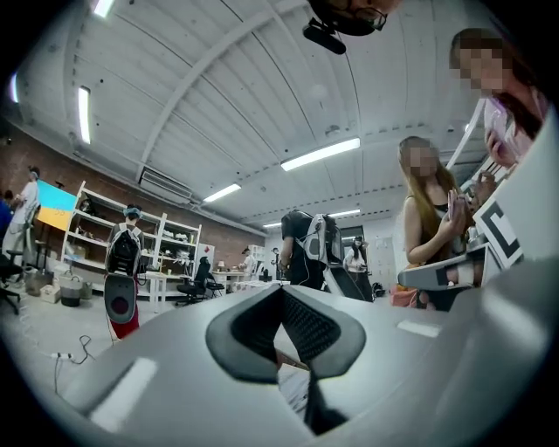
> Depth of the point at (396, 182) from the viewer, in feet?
Approx. 8.4 ft.
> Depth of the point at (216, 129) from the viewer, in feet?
Approx. 5.4 ft.
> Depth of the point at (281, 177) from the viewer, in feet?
Approx. 9.2 ft.
